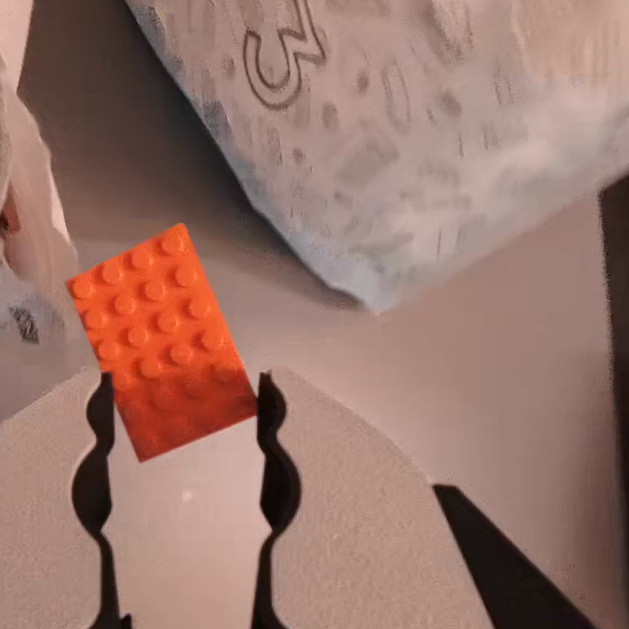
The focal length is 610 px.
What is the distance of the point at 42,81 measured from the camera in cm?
25.7

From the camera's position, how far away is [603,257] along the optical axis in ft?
1.397

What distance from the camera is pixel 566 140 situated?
192 millimetres

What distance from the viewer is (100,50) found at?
0.274 metres

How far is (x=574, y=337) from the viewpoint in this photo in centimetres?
40.0

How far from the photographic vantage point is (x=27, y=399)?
0.225m

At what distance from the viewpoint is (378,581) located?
7.6 cm

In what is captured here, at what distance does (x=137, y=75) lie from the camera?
281 millimetres
